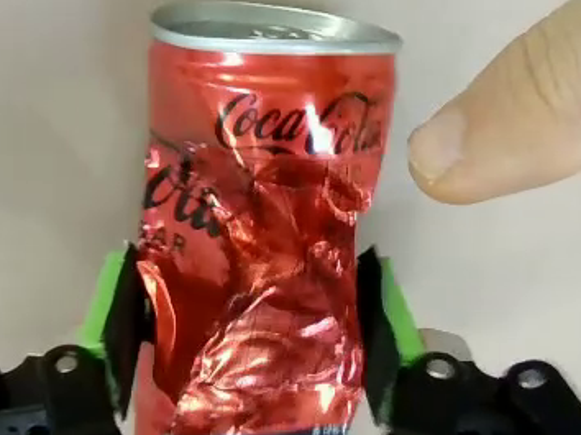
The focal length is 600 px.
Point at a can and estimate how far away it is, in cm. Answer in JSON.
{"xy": [269, 99], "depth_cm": 10.7}
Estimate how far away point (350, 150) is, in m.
0.114
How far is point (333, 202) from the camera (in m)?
0.116
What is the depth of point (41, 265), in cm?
15.8
